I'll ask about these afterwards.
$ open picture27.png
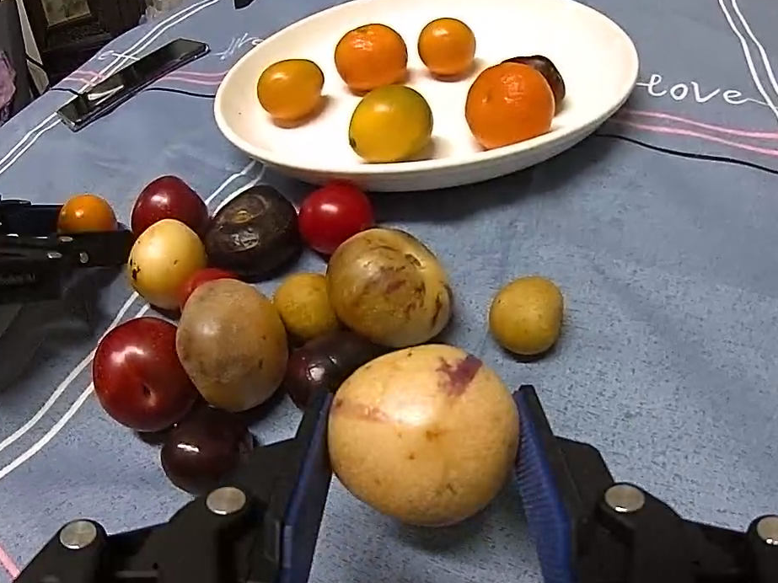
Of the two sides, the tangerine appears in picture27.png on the right.
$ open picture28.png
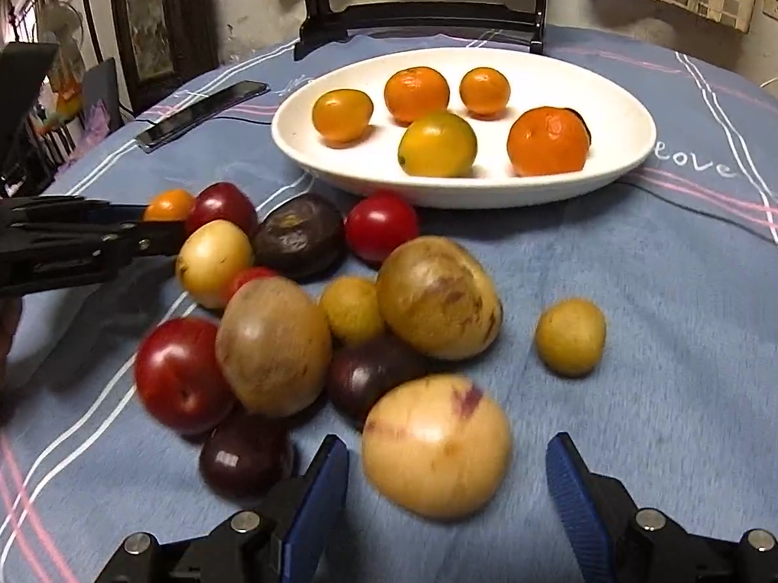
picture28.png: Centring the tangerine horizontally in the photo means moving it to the left.
